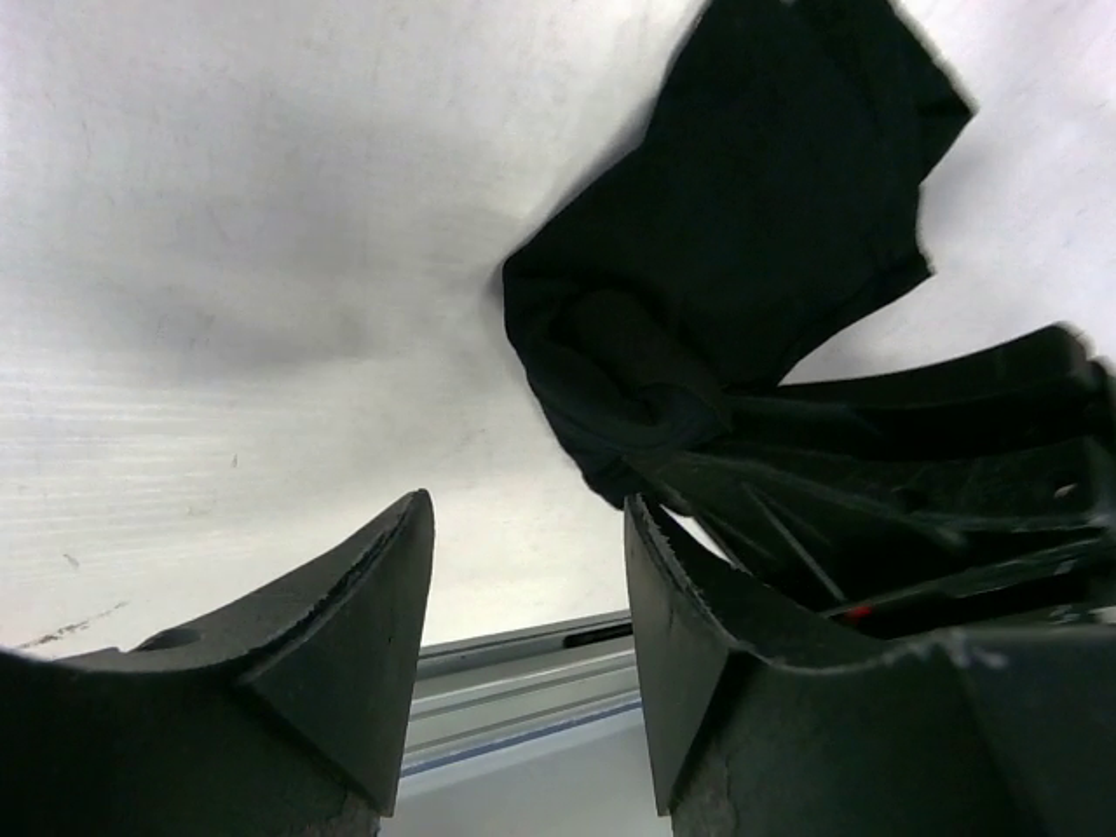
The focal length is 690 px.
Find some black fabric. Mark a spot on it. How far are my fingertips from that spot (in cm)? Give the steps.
Where the fingertips would meet: at (531, 505), depth ≈ 14.9 cm
Black fabric: at (754, 231), depth ≈ 21.0 cm
Forward = object depth - fingertip depth = 21.0 - 14.9 = 6.1 cm
Right of the fingertips ≈ 6.6 cm
Down from the fingertips ≈ -7.7 cm
Distance = √(forward² + right² + down²) = √(6.1² + 6.6² + (-7.7)²) = 11.8 cm
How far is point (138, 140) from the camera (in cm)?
12.6
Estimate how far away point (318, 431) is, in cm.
18.6
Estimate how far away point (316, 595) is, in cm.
8.9
